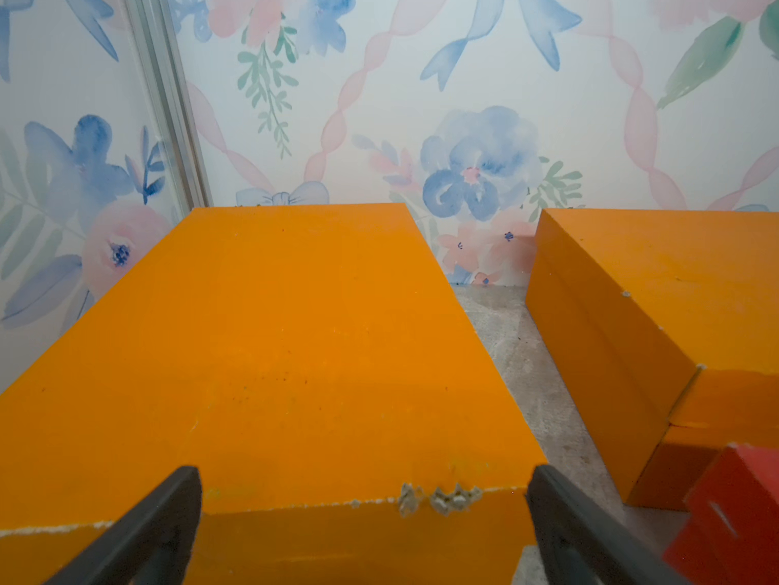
Q1. If the red shoebox at (775, 526) slid sideways at a constant speed, which way, right or left, would get it out of the photo sooner?
A1. right

Q2. With a left-right mirroring error, which side of the gripper would the red shoebox at (775, 526) show up on in the camera image, left or right?
A2. left

Q3. If a torch held at the camera lights two identical objects, which ends up lit more weakly, the red shoebox at (775, 526) or the orange shoebox at (700, 316)?
A3. the orange shoebox

